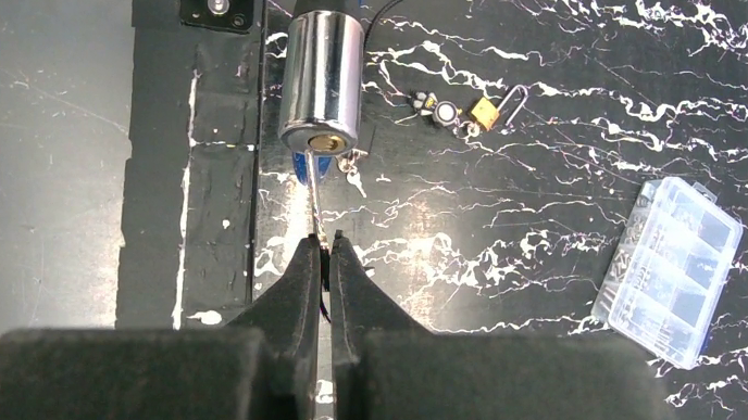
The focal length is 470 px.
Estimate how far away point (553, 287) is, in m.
0.560
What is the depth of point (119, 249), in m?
0.425
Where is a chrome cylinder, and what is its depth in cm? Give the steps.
Position in the image: (320, 106)
Edges: (316, 154), (329, 11)
Size in pixels = √((329 - 316)² + (154 - 11)²) = 144 px
Physical size ≈ 4.4 cm
Depth = focal length × physical size / size in pixels = 470 × 4.4 / 144 = 14.4 cm
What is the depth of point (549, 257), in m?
0.559
